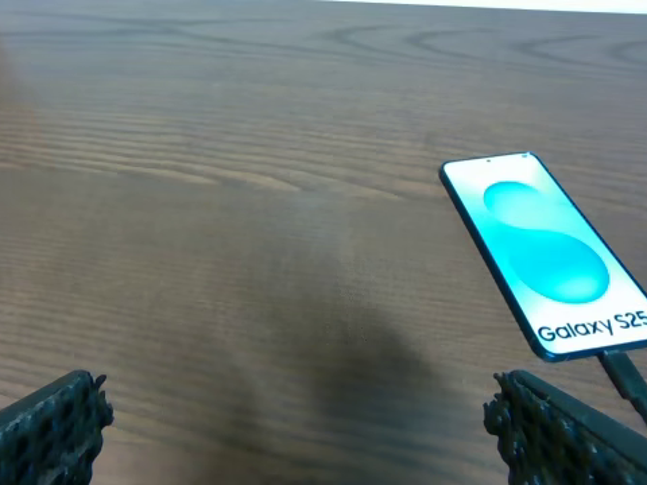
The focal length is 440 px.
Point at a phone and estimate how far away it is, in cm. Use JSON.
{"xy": [584, 310], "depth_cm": 23.9}
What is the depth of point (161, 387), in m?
0.22
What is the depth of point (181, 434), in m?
0.21
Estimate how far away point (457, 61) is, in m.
0.44
